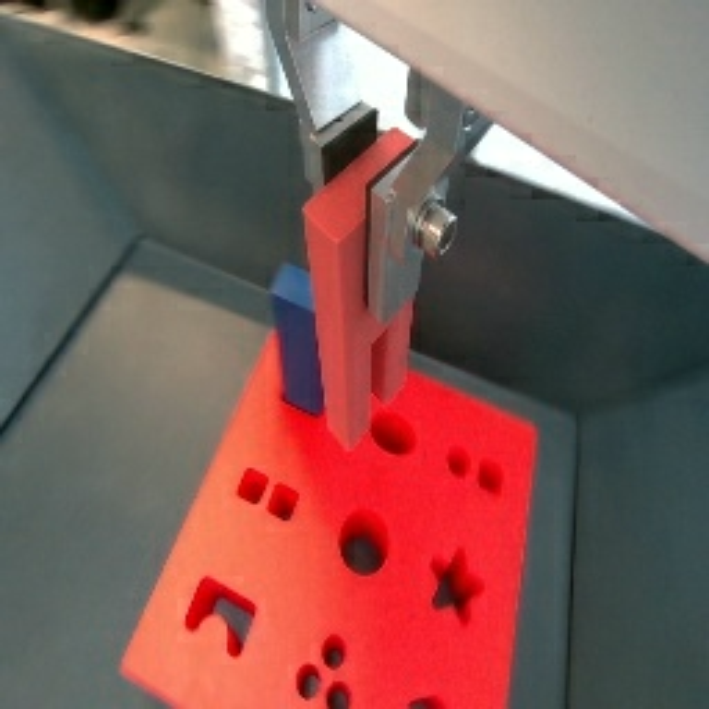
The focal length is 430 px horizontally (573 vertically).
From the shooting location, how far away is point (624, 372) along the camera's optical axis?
0.37 m

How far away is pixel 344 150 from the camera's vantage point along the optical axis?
0.13m

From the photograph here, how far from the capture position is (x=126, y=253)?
0.48 metres

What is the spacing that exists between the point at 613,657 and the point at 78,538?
1.339ft

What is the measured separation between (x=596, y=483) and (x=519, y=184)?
202mm

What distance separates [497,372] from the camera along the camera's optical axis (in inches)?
16.48

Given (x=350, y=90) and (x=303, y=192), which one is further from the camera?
(x=303, y=192)

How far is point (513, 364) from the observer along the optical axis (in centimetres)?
40.7

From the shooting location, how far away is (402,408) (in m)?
0.35

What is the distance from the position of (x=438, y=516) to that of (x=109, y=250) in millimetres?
395

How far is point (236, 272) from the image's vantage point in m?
0.47

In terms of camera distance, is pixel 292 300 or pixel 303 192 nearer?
pixel 292 300

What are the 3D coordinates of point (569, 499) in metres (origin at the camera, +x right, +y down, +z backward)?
(0.196, 0.096, -0.377)

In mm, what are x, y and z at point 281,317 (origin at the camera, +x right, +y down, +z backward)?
(-43, -18, -282)

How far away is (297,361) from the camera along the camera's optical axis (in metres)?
0.31

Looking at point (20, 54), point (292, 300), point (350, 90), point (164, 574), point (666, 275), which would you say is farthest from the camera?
point (20, 54)

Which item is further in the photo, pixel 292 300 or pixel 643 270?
pixel 643 270

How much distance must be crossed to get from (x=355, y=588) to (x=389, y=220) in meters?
0.23

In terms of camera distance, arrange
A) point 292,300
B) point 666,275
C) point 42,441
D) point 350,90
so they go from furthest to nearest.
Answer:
point 42,441 → point 666,275 → point 292,300 → point 350,90

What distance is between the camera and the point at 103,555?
0.34 m

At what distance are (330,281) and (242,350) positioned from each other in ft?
1.03

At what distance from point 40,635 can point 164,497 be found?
10.8 cm

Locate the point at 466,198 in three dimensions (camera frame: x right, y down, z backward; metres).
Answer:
(0.097, -0.095, -0.349)
